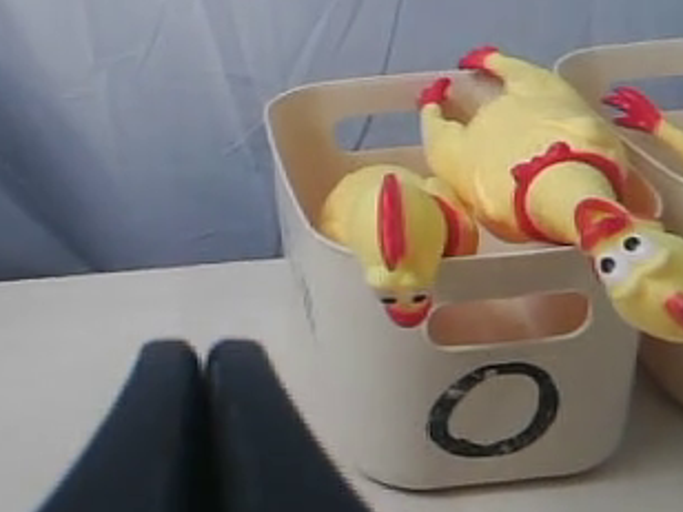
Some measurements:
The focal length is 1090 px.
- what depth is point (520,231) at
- 55.2 cm
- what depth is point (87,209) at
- 98.4 cm
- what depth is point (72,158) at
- 94.5 cm
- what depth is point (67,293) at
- 77.4 cm
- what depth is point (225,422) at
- 9.7 cm
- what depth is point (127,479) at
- 8.7 cm
